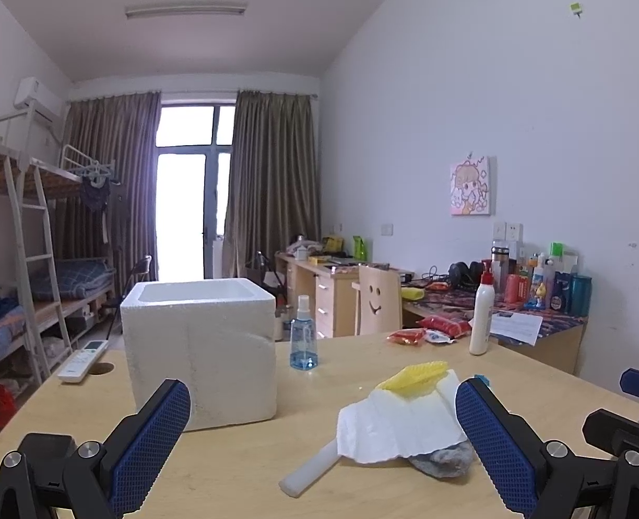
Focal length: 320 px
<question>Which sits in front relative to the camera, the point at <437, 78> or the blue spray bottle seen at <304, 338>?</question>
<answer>the blue spray bottle seen at <304, 338></answer>
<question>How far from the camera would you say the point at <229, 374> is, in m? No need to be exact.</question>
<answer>approx. 0.34 m</answer>
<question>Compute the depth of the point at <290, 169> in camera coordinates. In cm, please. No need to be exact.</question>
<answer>approx. 381 cm</answer>
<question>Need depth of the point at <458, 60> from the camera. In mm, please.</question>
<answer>approx. 1477 mm</answer>
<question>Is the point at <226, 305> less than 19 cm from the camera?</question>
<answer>nope</answer>
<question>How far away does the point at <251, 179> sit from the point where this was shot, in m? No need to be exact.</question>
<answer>approx. 3.66 m</answer>
